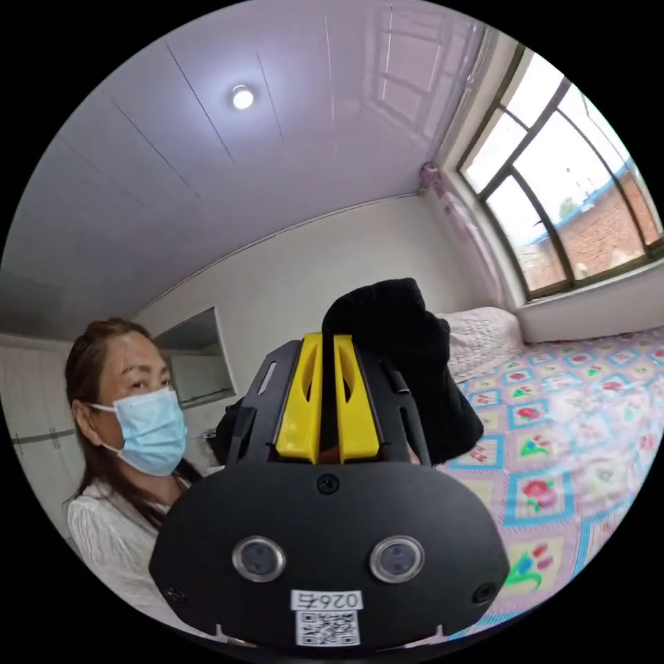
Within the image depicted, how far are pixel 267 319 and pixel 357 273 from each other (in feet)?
3.242

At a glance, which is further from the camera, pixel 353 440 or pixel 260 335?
pixel 260 335

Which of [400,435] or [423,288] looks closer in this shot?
[400,435]

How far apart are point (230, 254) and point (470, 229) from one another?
252.5cm

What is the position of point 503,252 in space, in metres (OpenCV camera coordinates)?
(1.600, -0.820, 1.349)

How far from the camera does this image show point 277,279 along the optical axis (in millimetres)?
1868

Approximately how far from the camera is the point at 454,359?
132.1cm

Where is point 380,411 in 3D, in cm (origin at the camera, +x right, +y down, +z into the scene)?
(1.8, 2.8, 7.2)

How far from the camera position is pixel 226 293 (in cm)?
186.3

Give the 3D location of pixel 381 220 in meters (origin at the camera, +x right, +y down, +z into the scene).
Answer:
(0.522, -1.320, 1.952)

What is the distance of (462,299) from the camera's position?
178.3cm

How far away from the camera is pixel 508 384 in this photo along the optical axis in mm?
893

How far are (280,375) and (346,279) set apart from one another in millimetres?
1889

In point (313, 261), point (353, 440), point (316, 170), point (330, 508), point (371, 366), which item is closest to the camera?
point (330, 508)

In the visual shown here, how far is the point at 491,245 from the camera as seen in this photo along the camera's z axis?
1355 mm

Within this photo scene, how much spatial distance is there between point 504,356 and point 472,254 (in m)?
1.008

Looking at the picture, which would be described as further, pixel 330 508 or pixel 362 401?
pixel 362 401

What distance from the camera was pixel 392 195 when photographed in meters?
1.949

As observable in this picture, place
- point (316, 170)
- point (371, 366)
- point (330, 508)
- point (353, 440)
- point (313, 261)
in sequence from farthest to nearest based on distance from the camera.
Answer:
point (313, 261) > point (316, 170) > point (371, 366) > point (353, 440) > point (330, 508)

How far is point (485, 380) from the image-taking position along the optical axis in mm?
1104

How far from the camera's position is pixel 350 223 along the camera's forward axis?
76.97 inches

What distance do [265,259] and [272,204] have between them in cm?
57.0

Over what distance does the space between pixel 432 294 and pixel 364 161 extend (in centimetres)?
148.2
